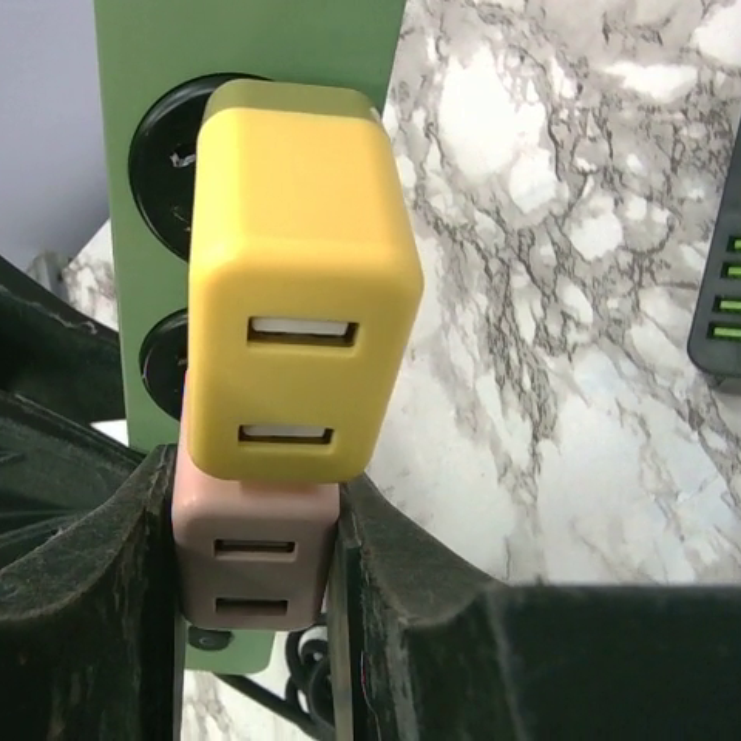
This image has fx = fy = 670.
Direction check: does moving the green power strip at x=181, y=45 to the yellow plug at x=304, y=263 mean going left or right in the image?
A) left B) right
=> B) right
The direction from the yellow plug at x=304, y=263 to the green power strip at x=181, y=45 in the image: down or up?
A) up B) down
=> A) up
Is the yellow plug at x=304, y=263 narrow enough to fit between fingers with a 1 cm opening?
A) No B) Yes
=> A) No
